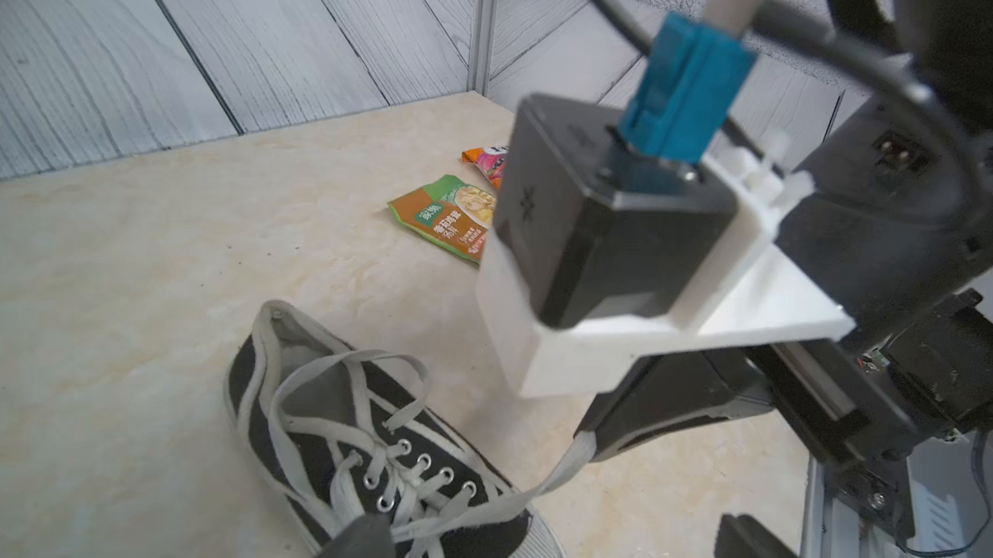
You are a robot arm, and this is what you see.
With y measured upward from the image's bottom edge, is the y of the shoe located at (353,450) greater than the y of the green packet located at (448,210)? No
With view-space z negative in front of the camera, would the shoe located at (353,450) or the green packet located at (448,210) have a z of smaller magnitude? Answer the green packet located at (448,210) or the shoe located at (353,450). The shoe
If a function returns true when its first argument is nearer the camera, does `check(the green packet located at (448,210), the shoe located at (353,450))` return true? No
